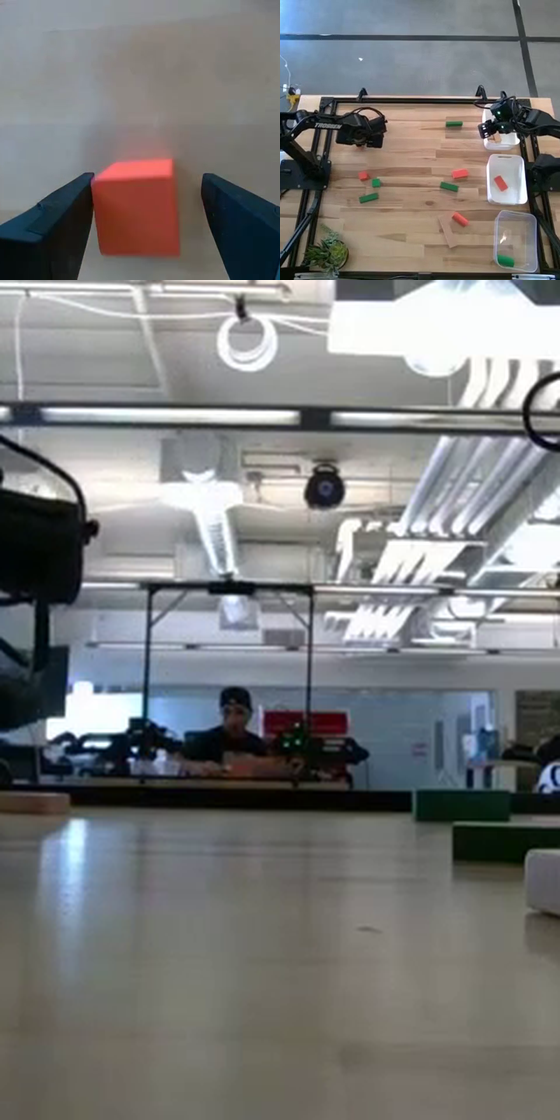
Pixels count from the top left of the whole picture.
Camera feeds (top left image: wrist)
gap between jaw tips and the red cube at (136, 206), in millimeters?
19 mm away.
